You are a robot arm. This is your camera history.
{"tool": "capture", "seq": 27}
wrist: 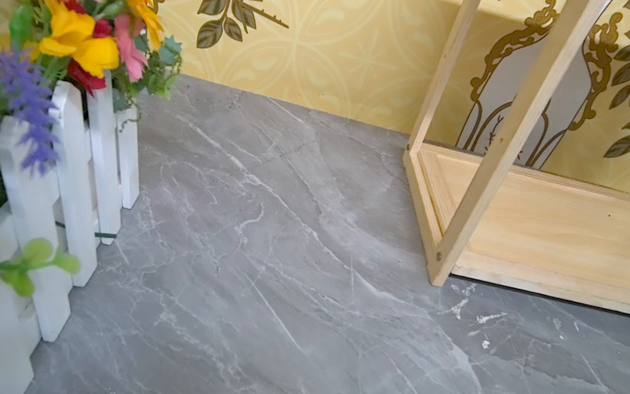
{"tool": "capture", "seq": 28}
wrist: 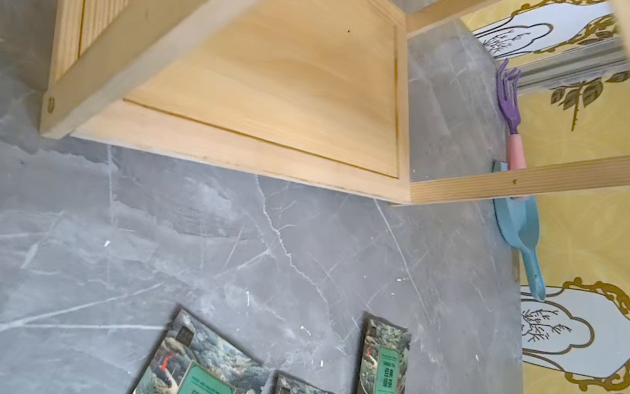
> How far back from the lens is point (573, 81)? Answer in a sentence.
Point (573, 81) lies at roughly 73.7 cm from the camera.
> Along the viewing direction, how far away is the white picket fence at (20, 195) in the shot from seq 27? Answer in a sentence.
From the lens, the white picket fence at (20, 195) in the shot from seq 27 is about 14.5 cm away.
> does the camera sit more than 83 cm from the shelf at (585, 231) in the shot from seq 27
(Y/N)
N
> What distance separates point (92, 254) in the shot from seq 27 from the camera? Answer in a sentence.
The camera is separated from point (92, 254) in the shot from seq 27 by 23.5 cm.
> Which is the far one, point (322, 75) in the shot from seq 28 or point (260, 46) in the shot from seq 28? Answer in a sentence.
Depth comparison of point (322, 75) in the shot from seq 28 and point (260, 46) in the shot from seq 28: the farther is point (322, 75) in the shot from seq 28.
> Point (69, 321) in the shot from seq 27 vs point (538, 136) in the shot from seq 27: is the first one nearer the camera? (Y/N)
Y
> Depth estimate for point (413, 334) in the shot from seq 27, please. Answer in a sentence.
The estimated depth of point (413, 334) in the shot from seq 27 from the camera is 27.3 cm.
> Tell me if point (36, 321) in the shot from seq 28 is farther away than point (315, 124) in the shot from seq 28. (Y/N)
N
